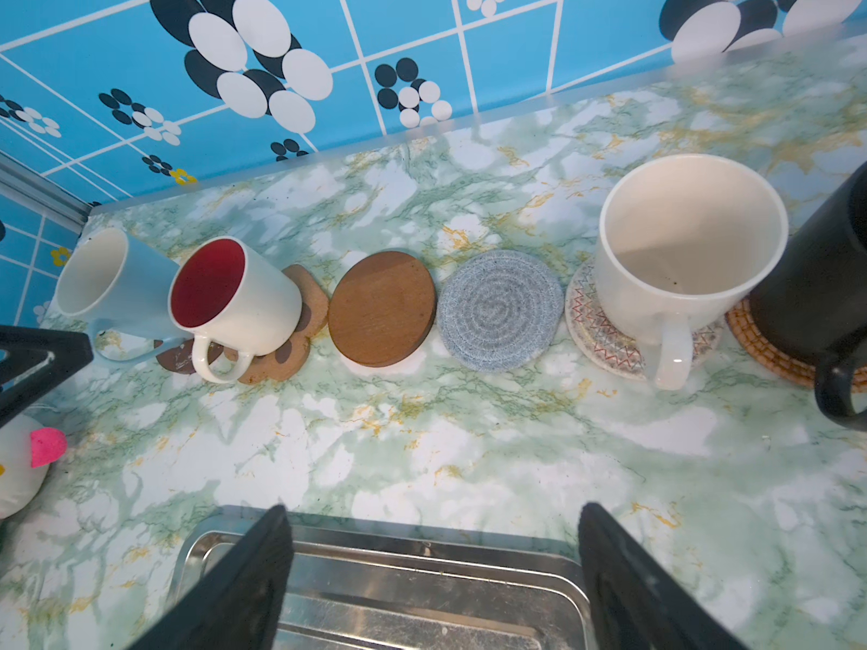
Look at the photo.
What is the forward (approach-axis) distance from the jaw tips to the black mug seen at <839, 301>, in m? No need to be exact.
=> 0.11
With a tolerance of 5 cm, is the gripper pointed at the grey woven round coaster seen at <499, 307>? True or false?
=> False
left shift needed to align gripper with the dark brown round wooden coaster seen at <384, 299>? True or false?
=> True
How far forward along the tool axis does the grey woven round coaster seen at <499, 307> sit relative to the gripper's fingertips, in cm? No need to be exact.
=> 22
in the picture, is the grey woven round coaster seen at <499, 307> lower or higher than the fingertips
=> Higher
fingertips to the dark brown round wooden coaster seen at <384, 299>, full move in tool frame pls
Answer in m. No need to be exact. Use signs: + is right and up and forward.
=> [-0.04, -0.05, 0.26]
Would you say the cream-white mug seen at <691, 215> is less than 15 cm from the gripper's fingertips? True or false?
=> False
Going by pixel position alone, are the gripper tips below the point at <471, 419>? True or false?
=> True
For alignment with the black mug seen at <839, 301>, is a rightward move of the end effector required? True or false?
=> True
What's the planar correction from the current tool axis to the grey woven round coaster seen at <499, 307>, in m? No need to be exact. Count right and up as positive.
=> [0.06, -0.05]
